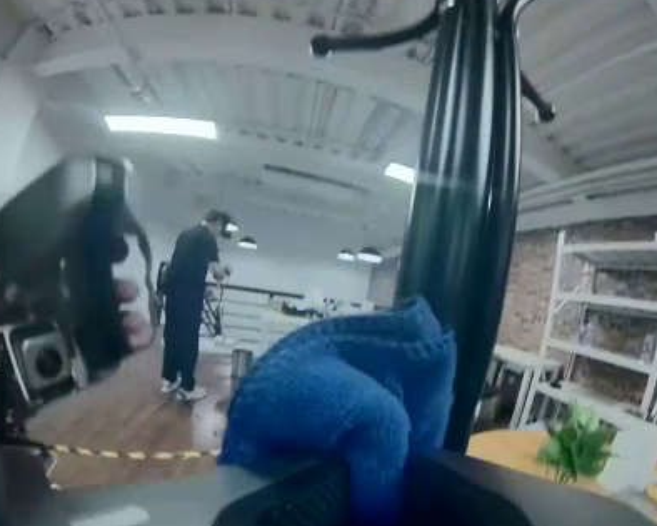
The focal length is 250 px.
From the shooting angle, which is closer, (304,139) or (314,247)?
(304,139)

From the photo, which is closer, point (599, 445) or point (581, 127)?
point (599, 445)

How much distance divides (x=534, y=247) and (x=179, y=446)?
13.450 ft

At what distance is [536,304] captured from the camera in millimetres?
2312

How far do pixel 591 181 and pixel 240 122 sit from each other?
13.046 feet

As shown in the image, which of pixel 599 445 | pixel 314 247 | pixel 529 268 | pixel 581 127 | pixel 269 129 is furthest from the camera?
pixel 314 247

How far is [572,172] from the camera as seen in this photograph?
1.875 m

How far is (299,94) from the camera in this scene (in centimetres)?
253.5

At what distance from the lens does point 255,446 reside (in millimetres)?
73

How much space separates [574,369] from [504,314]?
1.223 meters

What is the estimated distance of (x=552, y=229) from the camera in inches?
90.89

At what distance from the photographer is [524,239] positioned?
8.935ft

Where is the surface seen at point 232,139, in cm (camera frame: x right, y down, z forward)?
(-139.1, -177.6, 358.3)

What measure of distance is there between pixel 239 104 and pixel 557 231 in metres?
3.960

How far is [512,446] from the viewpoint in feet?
1.682

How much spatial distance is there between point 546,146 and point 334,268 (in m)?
3.959

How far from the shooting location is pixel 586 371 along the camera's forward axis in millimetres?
1470

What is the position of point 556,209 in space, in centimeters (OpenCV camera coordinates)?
(262.6, -79.1, 229.7)

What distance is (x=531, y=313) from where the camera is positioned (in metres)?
2.361

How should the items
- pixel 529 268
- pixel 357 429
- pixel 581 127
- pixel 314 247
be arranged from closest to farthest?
pixel 357 429
pixel 581 127
pixel 529 268
pixel 314 247

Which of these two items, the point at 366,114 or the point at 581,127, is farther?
the point at 366,114

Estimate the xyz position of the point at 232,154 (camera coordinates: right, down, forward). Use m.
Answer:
(-1.535, -1.731, 4.009)

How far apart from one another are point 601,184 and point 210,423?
4049mm
